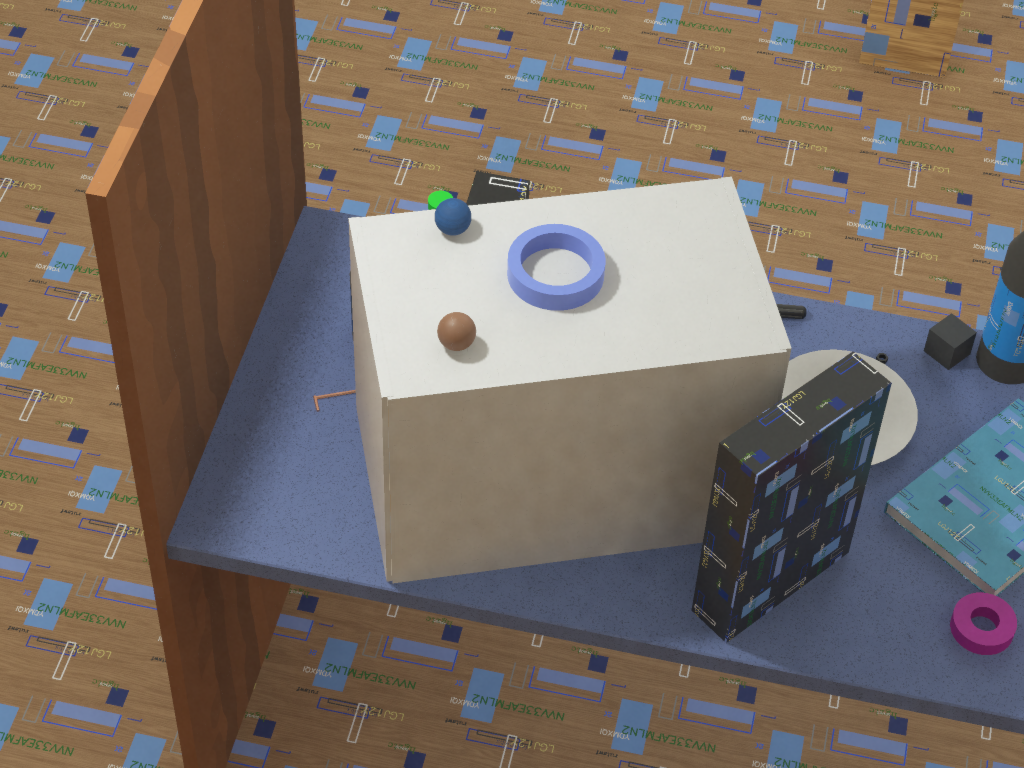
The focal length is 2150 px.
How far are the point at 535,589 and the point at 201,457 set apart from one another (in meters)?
0.426

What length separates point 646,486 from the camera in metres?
2.343

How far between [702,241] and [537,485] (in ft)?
1.035

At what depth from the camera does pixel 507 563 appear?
7.897 feet

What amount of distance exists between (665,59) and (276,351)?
1512 mm

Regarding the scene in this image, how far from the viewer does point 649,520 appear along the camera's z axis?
2.393 m

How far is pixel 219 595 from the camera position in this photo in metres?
2.718

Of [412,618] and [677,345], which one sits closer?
[677,345]

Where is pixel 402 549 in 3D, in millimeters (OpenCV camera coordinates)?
(-120, 181, 2350)

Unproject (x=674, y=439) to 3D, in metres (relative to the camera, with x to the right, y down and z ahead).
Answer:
(0.173, 0.059, 2.287)

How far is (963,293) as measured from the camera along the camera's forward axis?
3.550 metres

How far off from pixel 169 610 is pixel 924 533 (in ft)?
2.870

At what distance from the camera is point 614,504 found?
7.735ft

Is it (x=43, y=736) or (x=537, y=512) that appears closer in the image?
(x=537, y=512)

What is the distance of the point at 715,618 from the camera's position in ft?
7.704

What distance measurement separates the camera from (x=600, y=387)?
2.197 m

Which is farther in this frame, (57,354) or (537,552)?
(57,354)
